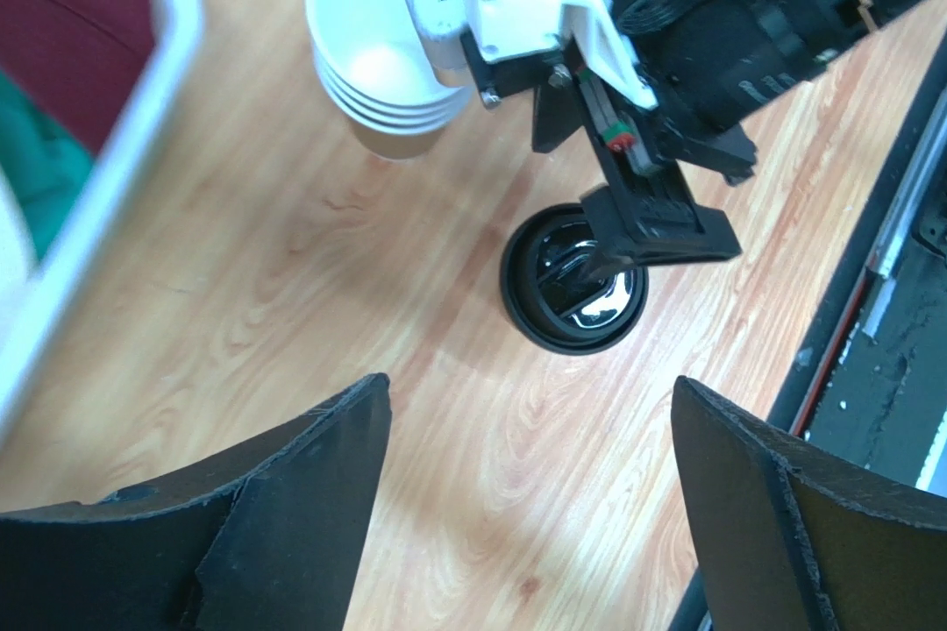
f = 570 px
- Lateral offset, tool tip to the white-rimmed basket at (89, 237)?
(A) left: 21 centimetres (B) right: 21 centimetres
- (A) left: 21 centimetres
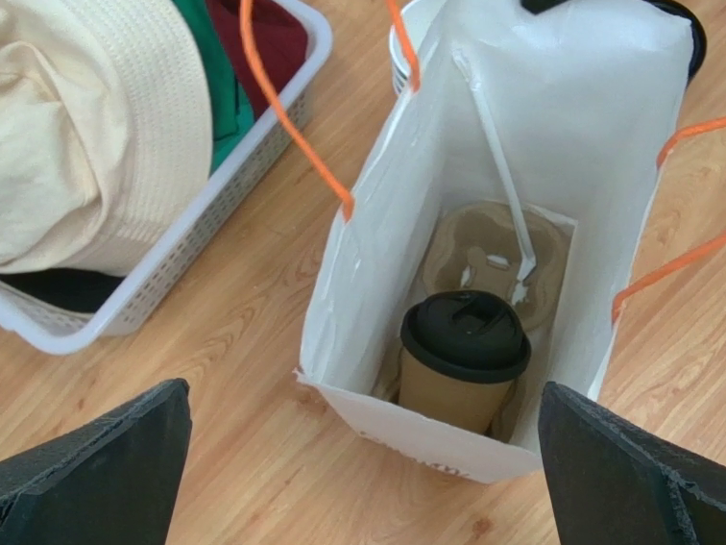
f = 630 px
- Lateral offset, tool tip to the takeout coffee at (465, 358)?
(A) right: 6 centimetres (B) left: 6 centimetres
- (A) right: 6 centimetres
